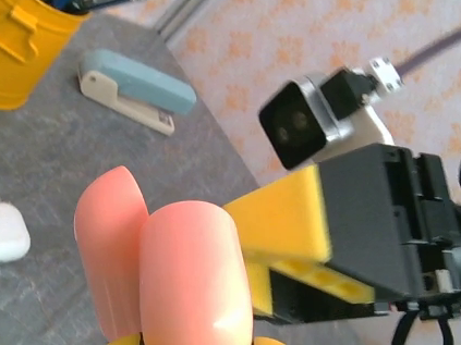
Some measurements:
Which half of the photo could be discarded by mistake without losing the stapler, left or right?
right
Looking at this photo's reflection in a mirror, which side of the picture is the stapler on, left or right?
right
